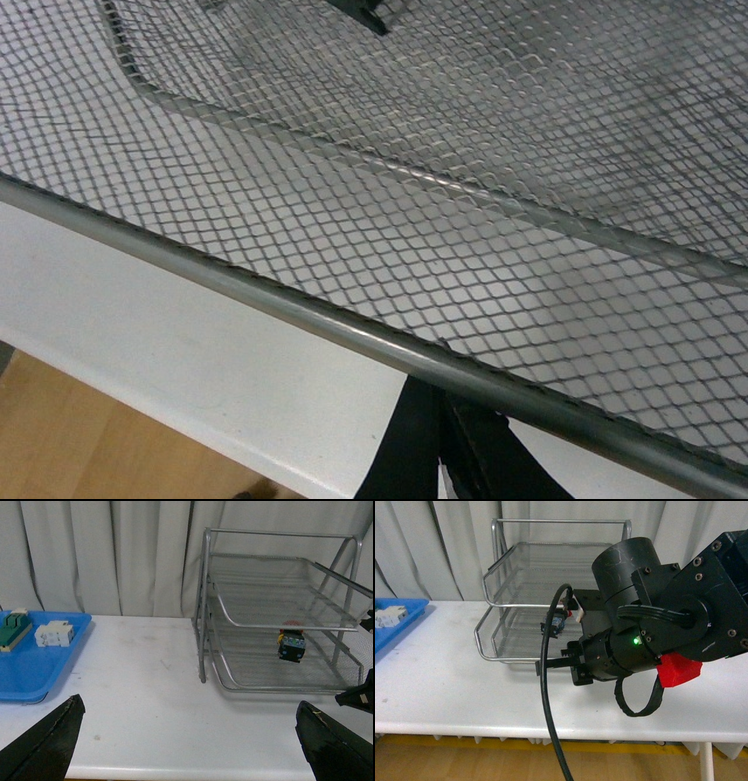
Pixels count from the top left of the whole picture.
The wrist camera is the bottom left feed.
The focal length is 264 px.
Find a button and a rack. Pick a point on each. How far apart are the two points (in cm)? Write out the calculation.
Button: at (287, 649), depth ≈ 41.8 cm
Rack: at (205, 599), depth ≈ 51.9 cm
Gap across the image ≈ 14.9 cm
Depth gap = 51.9 - 41.8 = 10.1 cm
Straight-line distance = √(gap across the image² + depth gap²) = √(14.9² + 10.1²) = 18.0 cm
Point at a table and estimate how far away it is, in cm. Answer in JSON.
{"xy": [143, 699], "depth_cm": 47.2}
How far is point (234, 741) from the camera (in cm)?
39.8
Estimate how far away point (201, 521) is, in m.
0.594
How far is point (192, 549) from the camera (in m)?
0.632
